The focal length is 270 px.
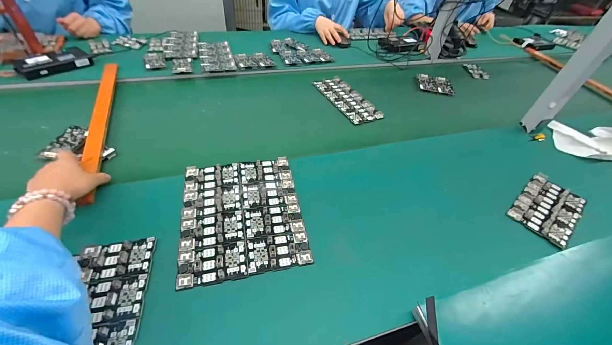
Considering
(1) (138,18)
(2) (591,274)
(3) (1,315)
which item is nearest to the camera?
(3) (1,315)

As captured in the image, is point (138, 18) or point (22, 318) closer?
point (22, 318)

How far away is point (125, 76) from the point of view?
72.5cm

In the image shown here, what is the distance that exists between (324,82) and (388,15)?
53.7 centimetres

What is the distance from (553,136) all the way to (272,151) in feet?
2.41

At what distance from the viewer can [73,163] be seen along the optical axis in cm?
43.6

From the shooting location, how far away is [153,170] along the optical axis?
54.6 cm

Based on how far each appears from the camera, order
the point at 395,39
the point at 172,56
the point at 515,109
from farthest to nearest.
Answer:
the point at 395,39 > the point at 172,56 > the point at 515,109

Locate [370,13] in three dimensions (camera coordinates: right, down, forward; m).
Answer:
(0.308, -0.759, 1.285)

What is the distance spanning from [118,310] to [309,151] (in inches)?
19.27

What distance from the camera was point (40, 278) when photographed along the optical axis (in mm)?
249

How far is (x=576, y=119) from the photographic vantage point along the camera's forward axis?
100.5 cm

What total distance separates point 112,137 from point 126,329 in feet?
1.32

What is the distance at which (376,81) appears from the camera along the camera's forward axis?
2.761ft

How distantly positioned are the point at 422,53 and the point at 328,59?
1.148ft

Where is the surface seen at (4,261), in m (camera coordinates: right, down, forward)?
(-0.267, 0.079, 0.238)

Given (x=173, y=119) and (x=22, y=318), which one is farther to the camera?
(x=173, y=119)

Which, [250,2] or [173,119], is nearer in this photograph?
[173,119]

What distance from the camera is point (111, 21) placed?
0.97 meters

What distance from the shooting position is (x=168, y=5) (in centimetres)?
154.2

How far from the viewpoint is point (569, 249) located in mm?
440

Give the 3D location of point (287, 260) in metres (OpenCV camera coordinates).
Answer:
(-0.029, 0.135, 0.409)

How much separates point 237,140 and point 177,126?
139mm
